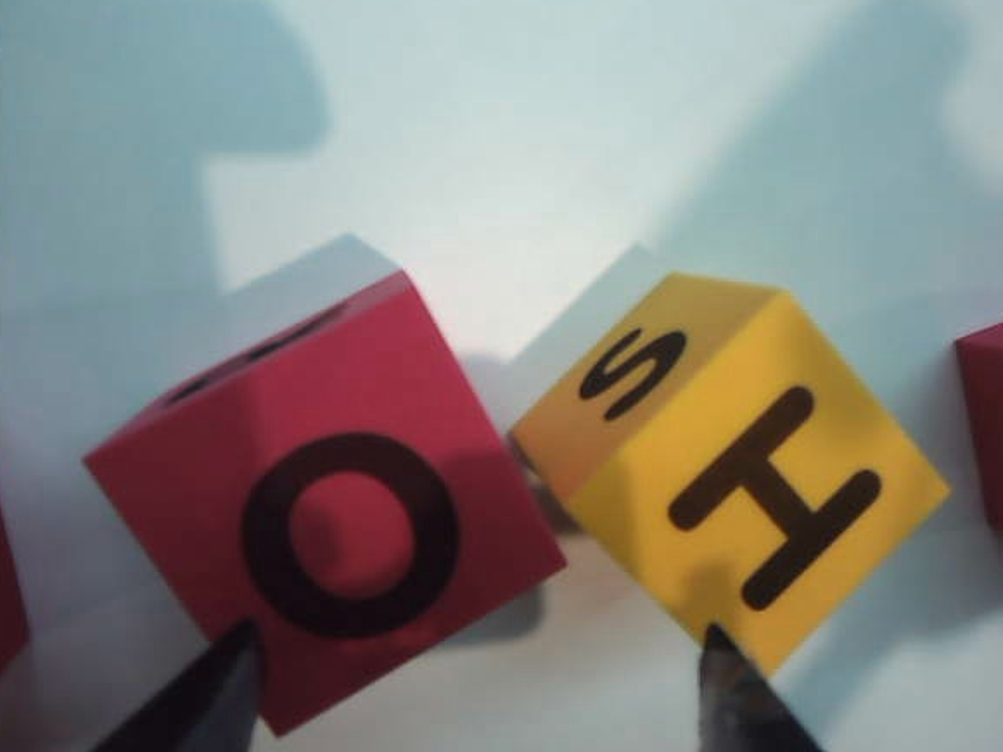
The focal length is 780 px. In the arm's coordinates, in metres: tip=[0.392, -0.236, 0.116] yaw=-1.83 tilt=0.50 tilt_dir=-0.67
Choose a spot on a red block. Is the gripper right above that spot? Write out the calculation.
Red block: at (324, 491)
Going straight down, the gripper lands at: (458, 576)
Error right in the picture ≈ -0.019 m
Error up in the picture ≈ 0.014 m
Picture right, in the arm's axes = (cos(yaw), sin(yaw)) = (cos(-1.83), sin(-1.83)) = (-0.256, -0.967)
Picture up, in the arm's axes = (-sin(yaw), cos(yaw)) = (0.967, -0.256)
Move = error right · picture right + error up · picture up = -0.019 · (-0.256, -0.967) + 0.014 · (0.967, -0.256) = (0.018, 0.015) m
Goal = tip + move = (0.392, -0.236) + (0.018, 0.015) = (0.410, -0.221) m
Length of the move = √(0.018² + 0.015²) = 0.023 m
Lined up (within 0.02 m)? 0.023 ≥ 0.02, so no
